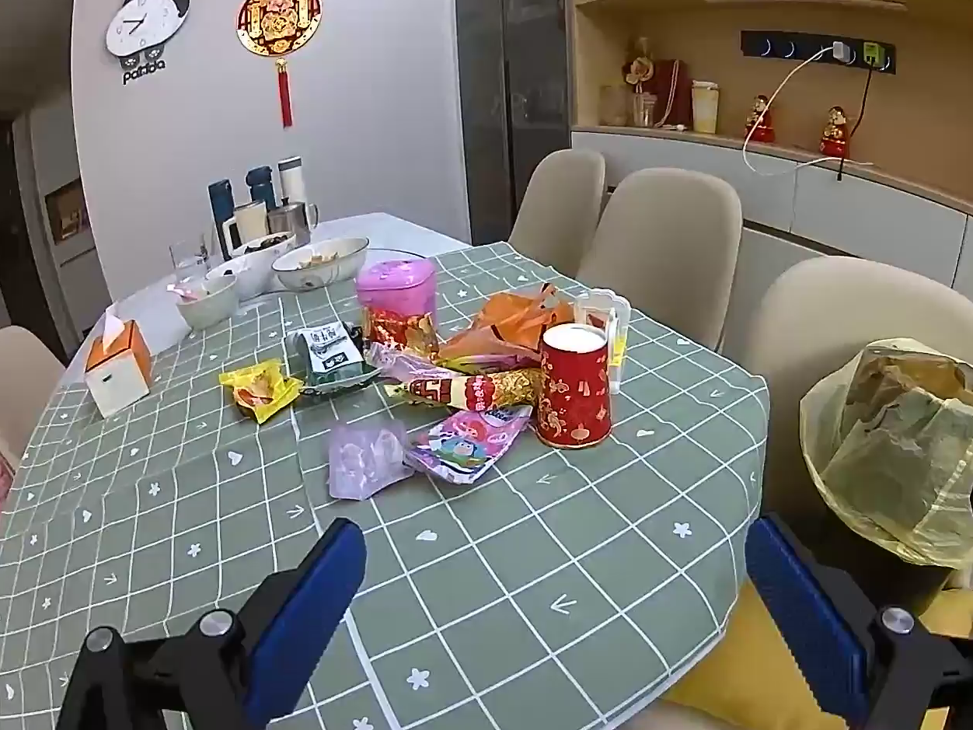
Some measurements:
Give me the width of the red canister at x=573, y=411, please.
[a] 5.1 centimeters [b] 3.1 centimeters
a
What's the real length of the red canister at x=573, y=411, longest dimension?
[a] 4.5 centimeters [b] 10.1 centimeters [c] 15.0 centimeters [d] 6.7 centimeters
b
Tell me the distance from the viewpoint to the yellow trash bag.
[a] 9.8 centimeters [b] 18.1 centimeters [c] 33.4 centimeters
c
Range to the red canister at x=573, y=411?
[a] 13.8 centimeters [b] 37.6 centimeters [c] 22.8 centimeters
b
